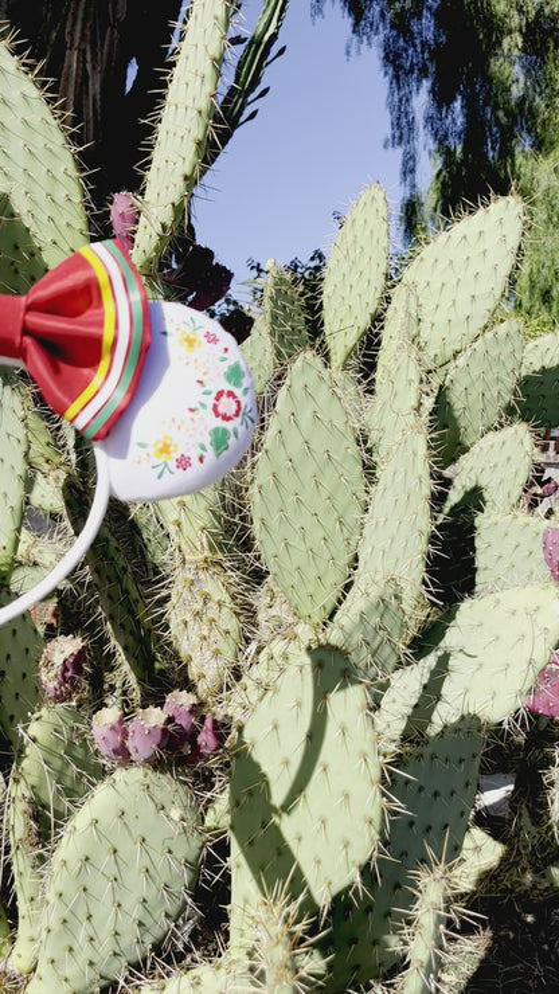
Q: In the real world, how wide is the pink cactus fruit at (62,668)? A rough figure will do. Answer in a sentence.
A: The span of the pink cactus fruit at (62,668) from edge to edge is 4 cm.
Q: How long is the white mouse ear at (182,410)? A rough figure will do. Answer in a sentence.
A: Lengthwise, the white mouse ear at (182,410) comes in at around 10 cm.
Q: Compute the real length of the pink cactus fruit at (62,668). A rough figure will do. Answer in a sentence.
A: The estimated length of the pink cactus fruit at (62,668) is 6 cm.
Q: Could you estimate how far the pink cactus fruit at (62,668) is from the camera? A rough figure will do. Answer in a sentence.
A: The distance between the camera and the pink cactus fruit at (62,668) comes out to 113 cm.
